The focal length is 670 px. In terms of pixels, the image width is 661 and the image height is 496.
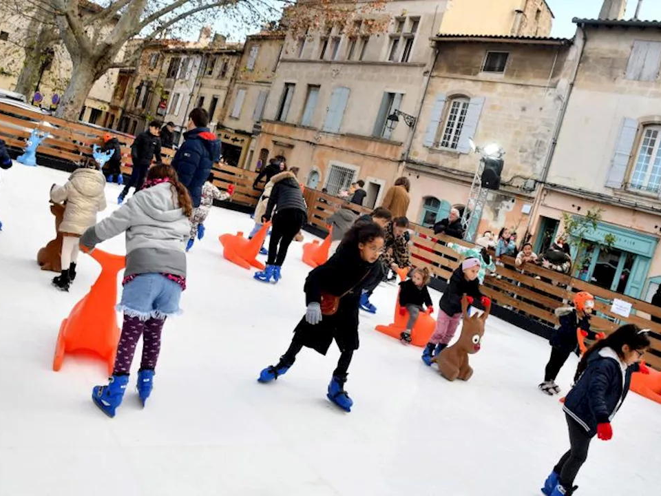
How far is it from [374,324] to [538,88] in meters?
13.6

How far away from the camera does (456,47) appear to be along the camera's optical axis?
2264 centimetres

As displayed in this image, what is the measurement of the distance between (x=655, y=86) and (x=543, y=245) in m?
5.20

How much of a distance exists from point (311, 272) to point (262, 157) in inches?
1039

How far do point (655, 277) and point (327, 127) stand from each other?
47.7 feet

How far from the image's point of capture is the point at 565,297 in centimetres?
1210

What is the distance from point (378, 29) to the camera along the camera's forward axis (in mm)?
25654

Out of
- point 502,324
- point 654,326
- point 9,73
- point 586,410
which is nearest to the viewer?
point 586,410

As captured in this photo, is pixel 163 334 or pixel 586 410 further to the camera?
pixel 163 334

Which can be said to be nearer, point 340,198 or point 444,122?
point 340,198

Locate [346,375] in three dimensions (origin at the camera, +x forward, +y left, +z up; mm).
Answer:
(5081, -124, -970)

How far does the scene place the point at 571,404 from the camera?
439cm

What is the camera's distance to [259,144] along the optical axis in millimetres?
31214

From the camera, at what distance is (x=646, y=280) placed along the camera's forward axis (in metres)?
16.8

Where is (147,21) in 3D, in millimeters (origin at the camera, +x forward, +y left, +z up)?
(19813, 5400, 6664)

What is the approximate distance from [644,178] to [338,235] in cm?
1155

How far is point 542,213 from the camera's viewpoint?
1911 centimetres

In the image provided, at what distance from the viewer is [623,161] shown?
1759 cm

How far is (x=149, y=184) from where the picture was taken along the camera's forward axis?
171 inches

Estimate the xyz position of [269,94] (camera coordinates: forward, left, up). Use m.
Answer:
(31.53, 2.87, 7.23)

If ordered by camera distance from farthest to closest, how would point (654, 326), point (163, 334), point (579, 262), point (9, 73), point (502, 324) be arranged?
point (9, 73) > point (579, 262) > point (502, 324) > point (654, 326) > point (163, 334)

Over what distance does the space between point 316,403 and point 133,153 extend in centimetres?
961

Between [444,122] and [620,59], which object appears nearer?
[620,59]
